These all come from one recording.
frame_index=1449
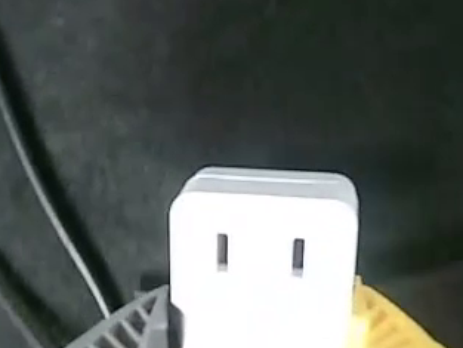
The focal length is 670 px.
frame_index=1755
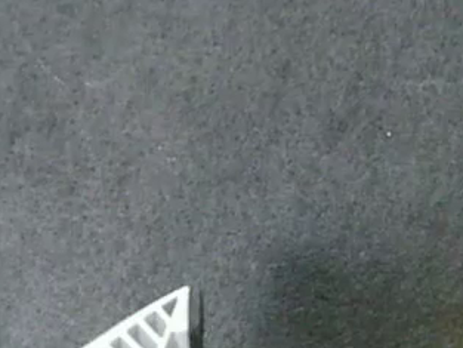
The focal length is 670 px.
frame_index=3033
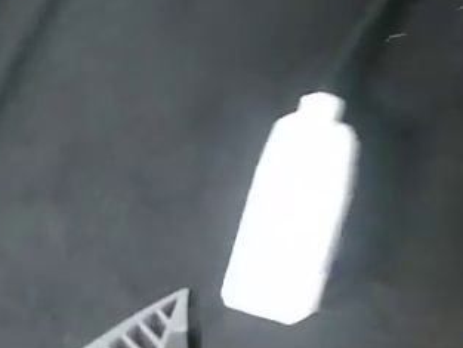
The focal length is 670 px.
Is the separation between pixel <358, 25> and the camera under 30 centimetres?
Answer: yes
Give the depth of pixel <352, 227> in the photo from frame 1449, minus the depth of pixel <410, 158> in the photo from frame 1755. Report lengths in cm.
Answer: -3.6 centimetres
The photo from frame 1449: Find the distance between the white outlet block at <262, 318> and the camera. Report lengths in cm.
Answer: about 11.1 centimetres
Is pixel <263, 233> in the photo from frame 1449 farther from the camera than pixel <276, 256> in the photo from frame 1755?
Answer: no
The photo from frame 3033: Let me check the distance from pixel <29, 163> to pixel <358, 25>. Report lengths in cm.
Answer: about 10.6 centimetres
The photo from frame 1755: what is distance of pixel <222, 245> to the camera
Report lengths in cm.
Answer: about 14.4 centimetres
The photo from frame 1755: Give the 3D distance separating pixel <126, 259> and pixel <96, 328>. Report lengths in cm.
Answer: about 1.6 centimetres
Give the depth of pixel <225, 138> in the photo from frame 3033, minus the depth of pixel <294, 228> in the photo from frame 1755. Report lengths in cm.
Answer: 5.0 centimetres
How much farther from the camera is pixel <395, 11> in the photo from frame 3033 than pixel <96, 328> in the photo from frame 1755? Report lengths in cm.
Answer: 3.8 centimetres
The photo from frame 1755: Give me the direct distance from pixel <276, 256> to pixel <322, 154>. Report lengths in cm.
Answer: about 2.4 centimetres
